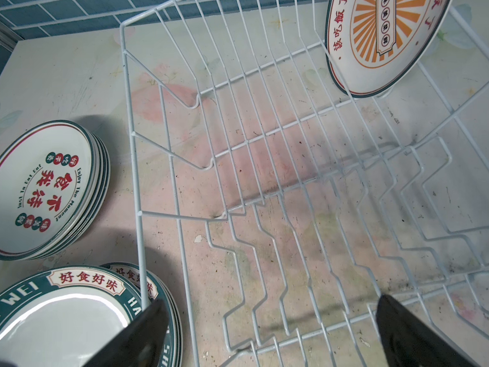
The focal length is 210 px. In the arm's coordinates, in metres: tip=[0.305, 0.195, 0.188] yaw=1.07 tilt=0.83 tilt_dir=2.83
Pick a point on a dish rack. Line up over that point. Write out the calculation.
Dish rack: at (362, 176)
Where the gripper would land: (297, 283)
Offset right in the image ≈ 0.090 m
Offset up in the image ≈ 0.120 m
Image right, in the arm's axes = (cos(yaw), sin(yaw)) = (cos(1.07), sin(1.07)) = (0.480, 0.877)
Image up, in the arm's axes = (-sin(yaw), cos(yaw)) = (-0.877, 0.480)
Move = offset right × image right + offset up × image up = 0.090 × (0.480, 0.877) + 0.120 × (-0.877, 0.480) = (-0.062, 0.137) m
New position = tip + move = (0.305, 0.195) + (-0.062, 0.137) = (0.243, 0.332) m
Length of the move = √((-0.062)² + 0.137²) = 0.150 m
Lined up before moving (within 0.02 m)? 0.150 ≥ 0.02, so no
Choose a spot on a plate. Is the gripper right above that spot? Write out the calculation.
Plate: at (381, 22)
Where the gripper would land: (297, 283)
Offset right in the image ≈ 0.115 m
Offset up in the image ≈ 0.262 m
Image right, in the arm's axes = (cos(yaw), sin(yaw)) = (cos(1.07), sin(1.07)) = (0.480, 0.877)
Image up, in the arm's axes = (-sin(yaw), cos(yaw)) = (-0.877, 0.480)
Move = offset right × image right + offset up × image up = 0.115 × (0.480, 0.877) + 0.262 × (-0.877, 0.480) = (-0.175, 0.227) m
New position = tip + move = (0.305, 0.195) + (-0.175, 0.227) = (0.130, 0.422) m
Length of the move = √((-0.175)² + 0.227²) = 0.287 m
Lined up (within 0.02 m)? 0.287 ≥ 0.02, so no
